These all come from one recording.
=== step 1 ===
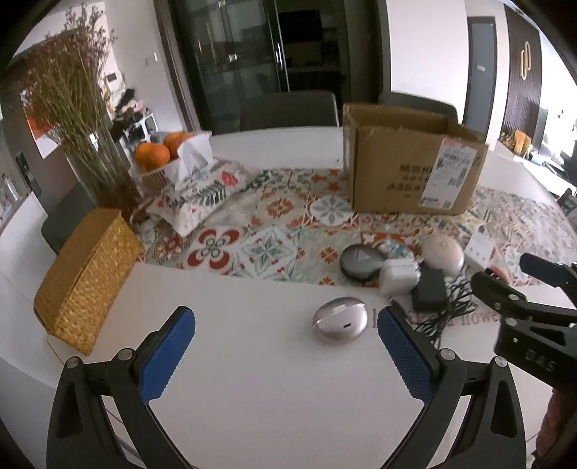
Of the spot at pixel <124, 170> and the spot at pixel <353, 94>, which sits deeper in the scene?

the spot at pixel <353, 94>

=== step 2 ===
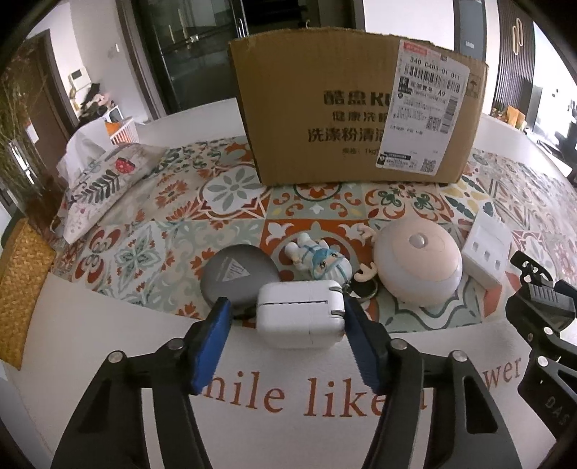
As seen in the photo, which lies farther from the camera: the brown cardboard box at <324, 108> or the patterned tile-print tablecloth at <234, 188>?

the patterned tile-print tablecloth

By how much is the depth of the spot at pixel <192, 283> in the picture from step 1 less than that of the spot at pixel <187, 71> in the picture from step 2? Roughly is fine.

820 mm

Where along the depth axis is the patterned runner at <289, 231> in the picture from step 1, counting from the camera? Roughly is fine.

roughly 357 mm

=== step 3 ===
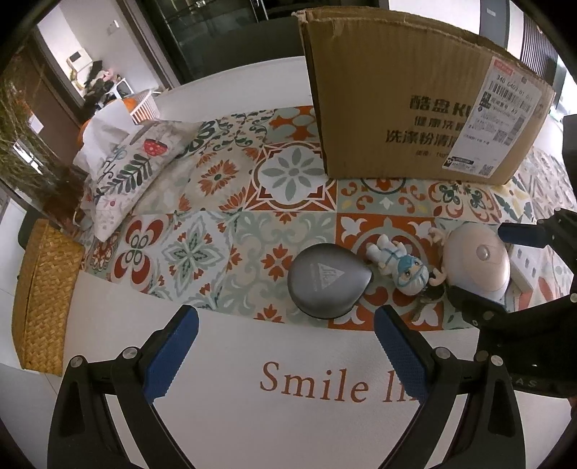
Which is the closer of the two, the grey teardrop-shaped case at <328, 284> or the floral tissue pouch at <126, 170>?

the grey teardrop-shaped case

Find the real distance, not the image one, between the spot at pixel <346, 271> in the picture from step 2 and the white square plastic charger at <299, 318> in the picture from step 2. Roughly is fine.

roughly 52 mm

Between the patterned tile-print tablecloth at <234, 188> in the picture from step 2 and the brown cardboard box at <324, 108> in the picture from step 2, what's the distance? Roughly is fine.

roughly 135 mm

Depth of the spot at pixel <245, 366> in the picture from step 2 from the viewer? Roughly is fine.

roughly 130 mm

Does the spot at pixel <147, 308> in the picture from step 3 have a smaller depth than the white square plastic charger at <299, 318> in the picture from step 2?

no

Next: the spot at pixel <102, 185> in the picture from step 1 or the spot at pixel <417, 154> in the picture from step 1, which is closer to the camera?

the spot at pixel <417, 154> in the picture from step 1

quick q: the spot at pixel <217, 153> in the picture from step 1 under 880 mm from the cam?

yes

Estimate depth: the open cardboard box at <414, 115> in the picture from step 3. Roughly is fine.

roughly 125 mm

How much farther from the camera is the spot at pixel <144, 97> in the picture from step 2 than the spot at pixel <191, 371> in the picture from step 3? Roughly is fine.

1009 mm

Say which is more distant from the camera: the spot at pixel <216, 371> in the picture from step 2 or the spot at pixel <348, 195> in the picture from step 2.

the spot at pixel <348, 195> in the picture from step 2

